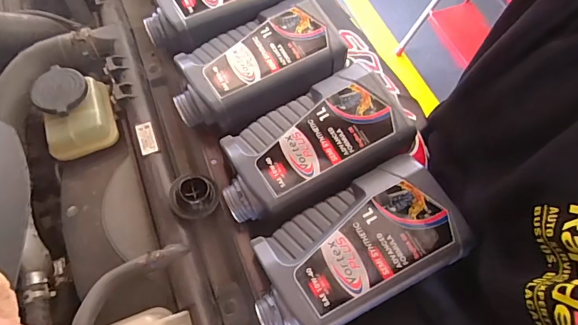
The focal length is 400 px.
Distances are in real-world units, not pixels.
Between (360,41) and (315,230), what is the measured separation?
30.9 centimetres

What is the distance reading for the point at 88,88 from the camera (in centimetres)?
52.8

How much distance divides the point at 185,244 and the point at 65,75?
10.89 inches

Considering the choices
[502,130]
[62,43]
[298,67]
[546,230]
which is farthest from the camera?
[62,43]

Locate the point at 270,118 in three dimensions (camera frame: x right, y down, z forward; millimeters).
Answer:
(-21, -52, 471)

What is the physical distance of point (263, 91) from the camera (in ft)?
1.577

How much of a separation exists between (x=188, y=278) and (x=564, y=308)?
0.333 meters

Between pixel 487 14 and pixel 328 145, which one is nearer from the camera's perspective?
pixel 328 145

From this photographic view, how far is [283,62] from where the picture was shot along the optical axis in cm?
48.0

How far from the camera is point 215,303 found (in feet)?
1.377

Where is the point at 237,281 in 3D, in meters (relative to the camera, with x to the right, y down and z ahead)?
(-0.055, 0.129, 0.433)

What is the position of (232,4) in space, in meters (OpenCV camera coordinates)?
(-0.074, -0.208, 0.525)

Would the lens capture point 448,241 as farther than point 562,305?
Yes

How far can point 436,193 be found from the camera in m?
0.397

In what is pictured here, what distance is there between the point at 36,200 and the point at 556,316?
0.711m

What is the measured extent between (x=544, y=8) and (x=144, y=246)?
0.428 metres

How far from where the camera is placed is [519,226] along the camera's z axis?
0.961 ft

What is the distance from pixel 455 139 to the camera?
415mm

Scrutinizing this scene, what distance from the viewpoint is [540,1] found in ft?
0.836

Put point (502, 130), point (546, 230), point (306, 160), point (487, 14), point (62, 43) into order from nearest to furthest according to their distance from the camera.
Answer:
point (546, 230)
point (502, 130)
point (306, 160)
point (62, 43)
point (487, 14)

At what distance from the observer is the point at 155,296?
443mm

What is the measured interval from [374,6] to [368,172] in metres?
1.567

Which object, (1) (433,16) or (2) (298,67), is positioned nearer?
(2) (298,67)
